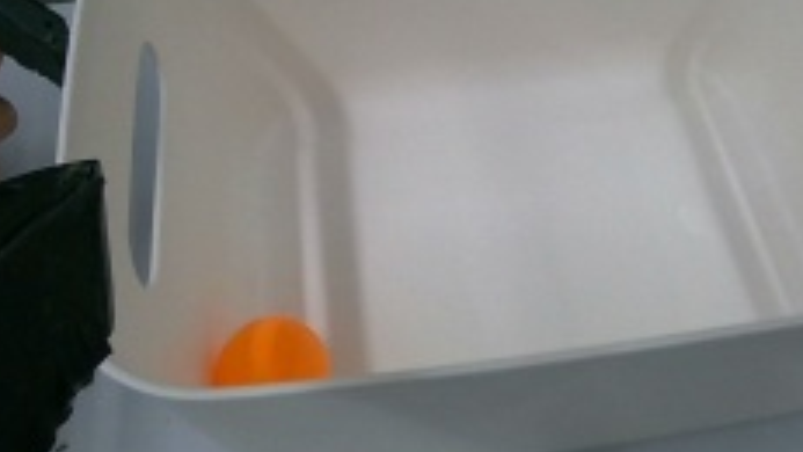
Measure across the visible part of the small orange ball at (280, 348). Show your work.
Actual size ≈ 3.8 cm
Opposite edges: (215, 353), (326, 346)
Apparent size = √((326 − 215)² + (353 − 346)²) = 111 px
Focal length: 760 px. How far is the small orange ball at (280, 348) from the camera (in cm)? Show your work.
Depth = focal length × actual size ÷ apparent size = 760 × 3.8 ÷ 111 = 26.0 cm
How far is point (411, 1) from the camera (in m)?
0.32
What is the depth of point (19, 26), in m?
0.21
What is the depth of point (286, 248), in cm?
32.1
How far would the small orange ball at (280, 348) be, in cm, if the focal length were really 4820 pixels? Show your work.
Depth = focal length × actual size ÷ apparent size = 4820 × 3.8 ÷ 111 = 165.0 cm
